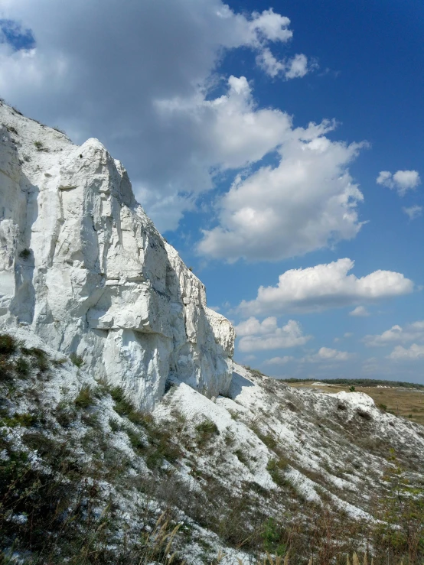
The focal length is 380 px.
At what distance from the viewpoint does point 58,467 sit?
5.94 meters

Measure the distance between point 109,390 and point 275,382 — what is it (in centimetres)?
2000

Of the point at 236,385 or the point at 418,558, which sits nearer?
the point at 418,558

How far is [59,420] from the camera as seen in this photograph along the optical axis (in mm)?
7617

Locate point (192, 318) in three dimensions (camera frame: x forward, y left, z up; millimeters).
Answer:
(17281, 882, -1627)

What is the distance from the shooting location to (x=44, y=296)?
1093 cm

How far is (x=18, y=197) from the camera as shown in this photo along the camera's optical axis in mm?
11617

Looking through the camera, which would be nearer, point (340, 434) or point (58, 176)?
point (58, 176)

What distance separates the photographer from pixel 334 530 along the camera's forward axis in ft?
21.7

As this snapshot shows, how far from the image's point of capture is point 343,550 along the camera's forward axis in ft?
17.7

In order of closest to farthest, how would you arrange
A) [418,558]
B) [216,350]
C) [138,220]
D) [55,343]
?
[418,558] → [55,343] → [138,220] → [216,350]

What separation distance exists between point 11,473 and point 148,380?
25.1ft

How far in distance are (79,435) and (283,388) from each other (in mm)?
23124

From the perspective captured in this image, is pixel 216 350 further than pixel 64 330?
Yes

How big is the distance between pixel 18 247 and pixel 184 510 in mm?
8294

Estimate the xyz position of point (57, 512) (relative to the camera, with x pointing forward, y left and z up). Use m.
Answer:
(4.66, 1.88, -2.81)

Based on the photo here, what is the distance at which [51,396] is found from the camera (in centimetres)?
830

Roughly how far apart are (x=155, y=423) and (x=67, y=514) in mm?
6835

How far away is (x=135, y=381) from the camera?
12156 millimetres

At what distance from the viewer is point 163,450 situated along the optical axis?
31.9 ft

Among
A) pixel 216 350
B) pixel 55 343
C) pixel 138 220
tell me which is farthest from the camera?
pixel 216 350

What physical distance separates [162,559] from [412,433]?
101ft

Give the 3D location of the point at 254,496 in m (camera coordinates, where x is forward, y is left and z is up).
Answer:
(9.61, -1.07, -5.39)
